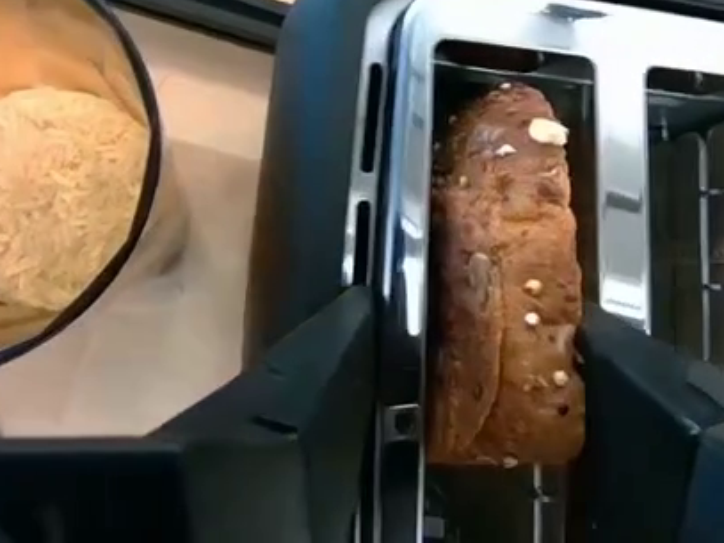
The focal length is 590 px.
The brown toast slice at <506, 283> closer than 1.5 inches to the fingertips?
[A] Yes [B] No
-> [A]
